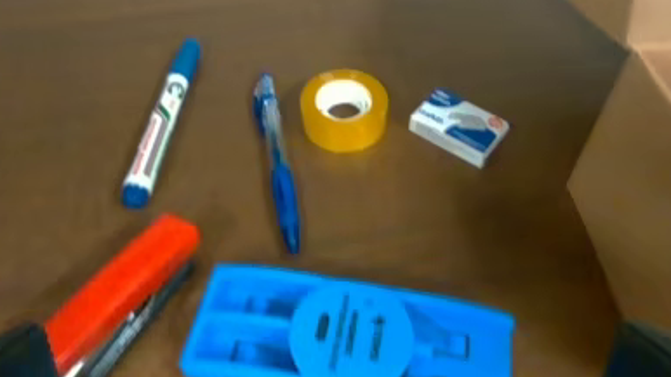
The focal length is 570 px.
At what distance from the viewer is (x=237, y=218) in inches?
12.47

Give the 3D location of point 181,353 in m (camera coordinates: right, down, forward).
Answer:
(-0.072, 0.077, 0.271)

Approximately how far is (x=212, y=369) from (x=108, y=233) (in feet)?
0.363

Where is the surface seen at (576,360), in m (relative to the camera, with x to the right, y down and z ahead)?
(0.113, 0.080, 0.268)

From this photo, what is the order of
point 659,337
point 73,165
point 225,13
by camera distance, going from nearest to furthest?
1. point 659,337
2. point 73,165
3. point 225,13

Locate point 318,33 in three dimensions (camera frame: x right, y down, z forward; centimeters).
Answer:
(-1.2, -11.6, 41.7)

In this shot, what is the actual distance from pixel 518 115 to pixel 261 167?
0.169 meters

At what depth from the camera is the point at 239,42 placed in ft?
1.345

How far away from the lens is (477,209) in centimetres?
32.0

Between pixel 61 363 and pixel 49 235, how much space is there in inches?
4.07

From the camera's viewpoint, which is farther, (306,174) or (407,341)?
(306,174)

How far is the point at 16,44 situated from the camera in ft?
1.349

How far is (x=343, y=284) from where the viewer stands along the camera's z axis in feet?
0.862

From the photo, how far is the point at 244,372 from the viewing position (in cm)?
24.2

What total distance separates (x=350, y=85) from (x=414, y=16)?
11.2 cm

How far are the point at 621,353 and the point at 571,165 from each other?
0.872 ft

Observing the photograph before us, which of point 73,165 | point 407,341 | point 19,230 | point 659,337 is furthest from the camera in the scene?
point 73,165

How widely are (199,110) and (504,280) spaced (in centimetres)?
21.6

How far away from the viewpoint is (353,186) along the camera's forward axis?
33.0 cm

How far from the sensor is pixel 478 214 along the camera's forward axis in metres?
0.318

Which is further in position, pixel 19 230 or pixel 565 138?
pixel 565 138

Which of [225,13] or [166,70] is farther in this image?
[225,13]

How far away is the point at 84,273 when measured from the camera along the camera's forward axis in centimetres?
29.6
